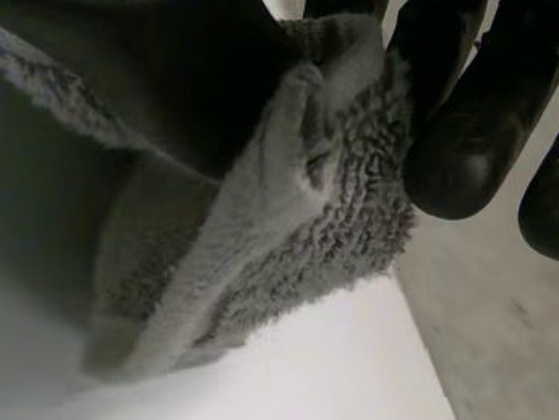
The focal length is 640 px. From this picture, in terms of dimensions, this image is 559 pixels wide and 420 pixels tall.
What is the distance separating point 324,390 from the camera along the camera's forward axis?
395mm

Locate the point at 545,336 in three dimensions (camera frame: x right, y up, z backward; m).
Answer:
(0.269, -0.128, -0.613)

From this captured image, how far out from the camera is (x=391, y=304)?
612 millimetres

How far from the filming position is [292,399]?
0.35 m

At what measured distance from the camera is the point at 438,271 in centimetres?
65.4

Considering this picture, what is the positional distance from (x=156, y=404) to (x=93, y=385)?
0.104 feet

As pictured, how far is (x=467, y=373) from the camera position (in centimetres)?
64.6

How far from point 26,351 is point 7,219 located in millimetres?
49

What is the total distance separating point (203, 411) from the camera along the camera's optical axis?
0.28 meters

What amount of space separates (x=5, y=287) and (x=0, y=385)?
35 millimetres

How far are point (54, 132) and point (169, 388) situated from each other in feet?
0.38

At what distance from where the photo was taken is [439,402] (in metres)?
0.62

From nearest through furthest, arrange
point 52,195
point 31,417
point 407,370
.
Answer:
point 31,417 → point 52,195 → point 407,370

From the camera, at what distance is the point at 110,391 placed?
24.1 centimetres

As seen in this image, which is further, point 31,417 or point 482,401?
point 482,401

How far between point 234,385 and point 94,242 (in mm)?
95

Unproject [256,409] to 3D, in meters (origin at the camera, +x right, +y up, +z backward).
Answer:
(-0.011, -0.100, -0.317)

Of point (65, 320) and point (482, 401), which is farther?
point (482, 401)

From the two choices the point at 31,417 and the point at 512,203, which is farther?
the point at 512,203

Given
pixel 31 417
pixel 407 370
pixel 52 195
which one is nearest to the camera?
pixel 31 417

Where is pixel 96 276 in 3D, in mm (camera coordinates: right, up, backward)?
(-70, -26, -257)

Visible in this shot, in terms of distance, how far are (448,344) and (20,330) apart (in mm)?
516

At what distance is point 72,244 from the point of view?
26.1 centimetres
